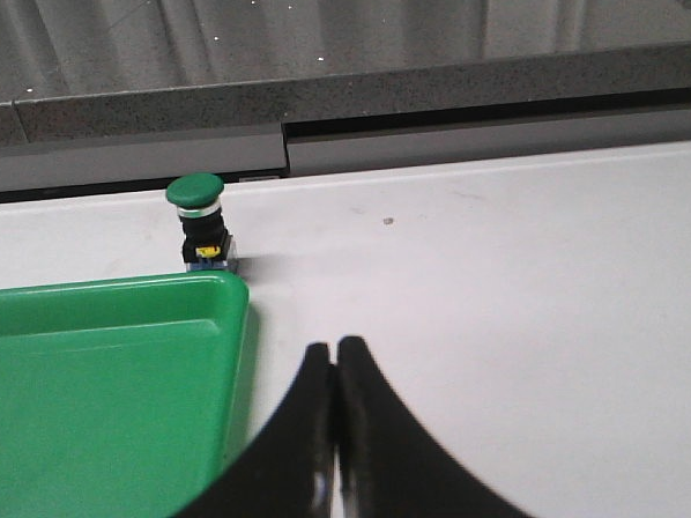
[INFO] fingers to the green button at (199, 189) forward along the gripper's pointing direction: 10.3 in
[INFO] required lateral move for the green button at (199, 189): left
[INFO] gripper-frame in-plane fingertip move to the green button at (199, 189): left 3.6 in, then down 1.5 in
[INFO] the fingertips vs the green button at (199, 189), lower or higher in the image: lower
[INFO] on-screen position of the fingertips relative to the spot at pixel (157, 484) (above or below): above
